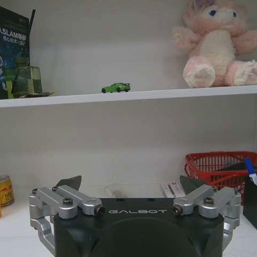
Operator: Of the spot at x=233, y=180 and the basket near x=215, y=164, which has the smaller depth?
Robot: the spot at x=233, y=180
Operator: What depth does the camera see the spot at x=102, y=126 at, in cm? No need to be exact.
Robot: 75 cm
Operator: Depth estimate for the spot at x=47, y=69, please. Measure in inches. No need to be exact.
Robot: 28 in
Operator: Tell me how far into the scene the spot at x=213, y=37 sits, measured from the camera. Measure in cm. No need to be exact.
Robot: 59 cm
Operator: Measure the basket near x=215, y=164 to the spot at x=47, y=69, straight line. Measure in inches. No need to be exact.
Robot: 27 in
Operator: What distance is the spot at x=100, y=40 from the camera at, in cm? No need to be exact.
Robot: 70 cm
